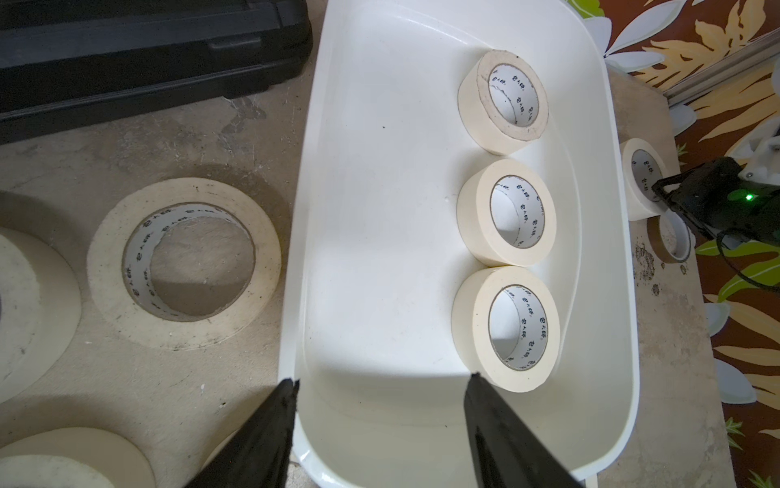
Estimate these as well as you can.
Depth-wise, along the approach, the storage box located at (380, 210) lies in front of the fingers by 20.8 centimeters.
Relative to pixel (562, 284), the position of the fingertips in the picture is lower.
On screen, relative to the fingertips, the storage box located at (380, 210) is higher.
